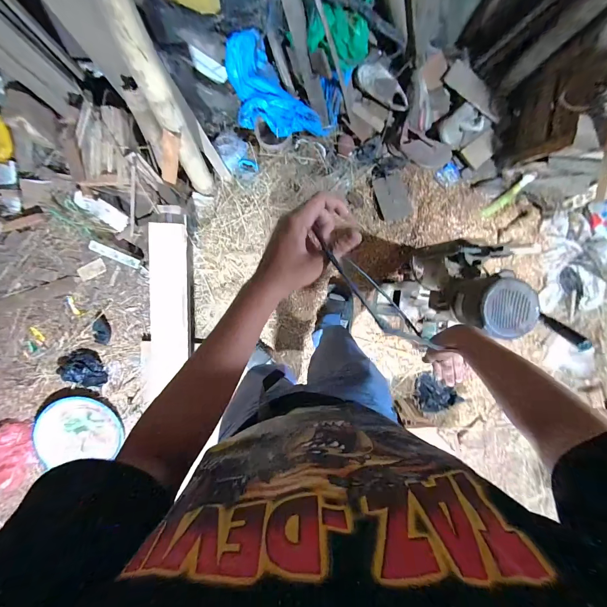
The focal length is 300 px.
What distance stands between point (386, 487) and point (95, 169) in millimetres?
1363

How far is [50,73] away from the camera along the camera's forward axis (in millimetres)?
1069

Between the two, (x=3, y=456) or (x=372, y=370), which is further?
(x=3, y=456)

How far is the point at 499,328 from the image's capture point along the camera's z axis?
0.647 m

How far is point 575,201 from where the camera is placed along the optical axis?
1.252 metres

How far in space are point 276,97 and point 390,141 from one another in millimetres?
476

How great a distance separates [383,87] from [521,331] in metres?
1.000

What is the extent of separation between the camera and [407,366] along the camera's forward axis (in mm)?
1361

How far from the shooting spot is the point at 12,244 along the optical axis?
129.8 centimetres

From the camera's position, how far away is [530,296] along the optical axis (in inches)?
25.06

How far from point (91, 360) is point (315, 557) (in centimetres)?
153.4

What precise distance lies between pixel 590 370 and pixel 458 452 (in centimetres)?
68.8

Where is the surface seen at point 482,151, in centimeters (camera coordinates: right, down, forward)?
(71.3, -60.5, 119.6)

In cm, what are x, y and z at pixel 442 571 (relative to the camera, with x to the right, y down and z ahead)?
(6.9, 13.3, 14.9)

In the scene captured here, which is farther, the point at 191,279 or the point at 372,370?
the point at 191,279

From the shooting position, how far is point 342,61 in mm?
1026

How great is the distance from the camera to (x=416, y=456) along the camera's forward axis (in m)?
0.257

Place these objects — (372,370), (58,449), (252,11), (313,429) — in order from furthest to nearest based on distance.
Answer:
1. (58,449)
2. (252,11)
3. (372,370)
4. (313,429)

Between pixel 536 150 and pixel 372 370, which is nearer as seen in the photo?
pixel 372 370

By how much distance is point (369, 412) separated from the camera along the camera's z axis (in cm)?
38.5

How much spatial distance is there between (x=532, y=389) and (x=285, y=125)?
1131 millimetres

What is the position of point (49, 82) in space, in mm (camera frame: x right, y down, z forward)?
(-924, -802, 1089)

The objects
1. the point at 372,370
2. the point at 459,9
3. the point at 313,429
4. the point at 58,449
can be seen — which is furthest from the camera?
the point at 58,449
